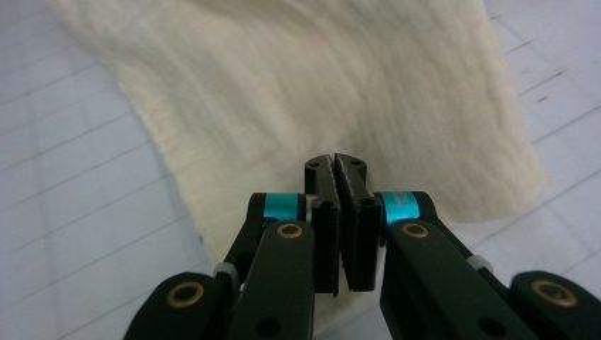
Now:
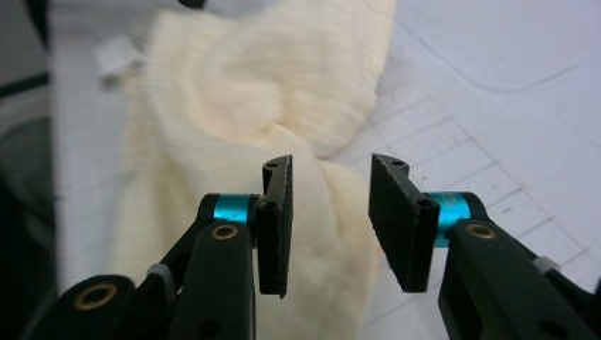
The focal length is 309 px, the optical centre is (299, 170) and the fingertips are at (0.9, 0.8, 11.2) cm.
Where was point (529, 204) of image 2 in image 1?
[571, 90]
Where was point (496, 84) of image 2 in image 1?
out of view
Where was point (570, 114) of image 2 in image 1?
out of view
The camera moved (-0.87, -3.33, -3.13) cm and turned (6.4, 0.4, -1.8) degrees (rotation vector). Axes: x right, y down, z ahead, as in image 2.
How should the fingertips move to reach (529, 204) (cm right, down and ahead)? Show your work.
In image 1: (571, 90)
Lens distortion: small
Corrected for the turn = (571, 90) rotated by (-6.4, -0.4, 1.8) degrees = (563, 135)
Shift in y = 135 - 204 = -69 px
Pixels from centre = 135 - 170 = -35 px
Depth = (focal length · move down - pixels from centre · move ahead) / shift = (309 · (-3.33) - (-35) · (-3.13)) / (-69) = (-1028.97 - 109.55) / (-69) = -1138.52 / (-69) = 16.5 cm
Right of the camera = (x - centre x) · depth / focal length = (529 - 299) · 16.5 / 309 = 12.3 cm
Down from the camera = (y - centre y) · depth / focal length = (204 - 170) · 16.5 / 309 = 1.8 cm
From the fingertips = (right, down, depth) - fingertips = (12.3, 1.8, 16.5) - (0.9, 0.8, 11.2) = (11.4, 1.0, 5.3) cm
Would the fingertips close on that exact spot? no
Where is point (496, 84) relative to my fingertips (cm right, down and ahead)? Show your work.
In image 1: out of view, so can't triangulate
Depth by eye ≈ 20.7 cm
Right of the camera ≈ 13.4 cm
Down from the camera ≈ -5.9 cm
From the fingertips = (right, down, depth) - fingertips = (13.4, -5.9, 20.7) - (0.9, 0.8, 11.2) = (12.5, -6.7, 9.5) cm
Would the fingertips close on that exact spot? no
